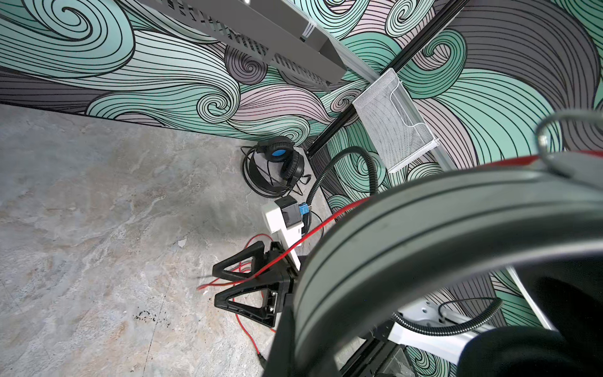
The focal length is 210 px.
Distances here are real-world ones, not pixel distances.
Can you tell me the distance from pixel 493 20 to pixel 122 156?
0.98m

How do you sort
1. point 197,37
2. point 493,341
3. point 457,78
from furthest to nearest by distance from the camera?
point 457,78 → point 197,37 → point 493,341

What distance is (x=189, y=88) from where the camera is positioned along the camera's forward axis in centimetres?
54.5

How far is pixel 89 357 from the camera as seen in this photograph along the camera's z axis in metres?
0.32

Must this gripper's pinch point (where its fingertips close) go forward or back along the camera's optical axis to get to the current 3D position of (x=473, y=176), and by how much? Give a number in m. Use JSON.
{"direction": "back", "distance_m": 0.038}

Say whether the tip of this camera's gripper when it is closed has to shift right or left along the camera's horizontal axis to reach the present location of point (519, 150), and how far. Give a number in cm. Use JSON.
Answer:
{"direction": "right", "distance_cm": 56.4}

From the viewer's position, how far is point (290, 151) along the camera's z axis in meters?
0.74

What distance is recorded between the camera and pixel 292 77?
25.38 inches

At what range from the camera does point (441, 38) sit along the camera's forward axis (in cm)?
64.2

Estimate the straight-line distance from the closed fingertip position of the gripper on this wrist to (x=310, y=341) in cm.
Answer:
3.6

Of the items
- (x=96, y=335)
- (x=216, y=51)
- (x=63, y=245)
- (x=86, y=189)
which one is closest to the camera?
(x=96, y=335)

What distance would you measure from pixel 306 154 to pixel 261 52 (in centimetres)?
62.8

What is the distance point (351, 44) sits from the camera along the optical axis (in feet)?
2.00

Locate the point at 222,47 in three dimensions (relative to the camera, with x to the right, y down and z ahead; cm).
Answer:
(-17.4, -32.0, 49.4)

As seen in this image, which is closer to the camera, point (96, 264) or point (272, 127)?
point (96, 264)

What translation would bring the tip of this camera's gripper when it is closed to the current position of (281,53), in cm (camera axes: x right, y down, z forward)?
(-2.7, -28.7, 28.5)

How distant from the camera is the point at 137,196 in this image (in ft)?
1.50

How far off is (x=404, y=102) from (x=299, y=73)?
1.257 feet

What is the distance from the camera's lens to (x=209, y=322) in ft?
1.41

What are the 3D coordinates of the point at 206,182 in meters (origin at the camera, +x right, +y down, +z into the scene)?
(-0.248, -0.030, 0.578)

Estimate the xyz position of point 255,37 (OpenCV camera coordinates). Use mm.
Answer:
(-67, -235, 341)

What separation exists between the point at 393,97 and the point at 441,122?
163 mm

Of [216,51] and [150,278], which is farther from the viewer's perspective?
[216,51]

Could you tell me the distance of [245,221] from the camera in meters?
0.60

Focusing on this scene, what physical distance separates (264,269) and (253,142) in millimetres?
557

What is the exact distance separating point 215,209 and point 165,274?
18.0 centimetres

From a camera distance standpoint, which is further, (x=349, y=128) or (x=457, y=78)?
(x=349, y=128)
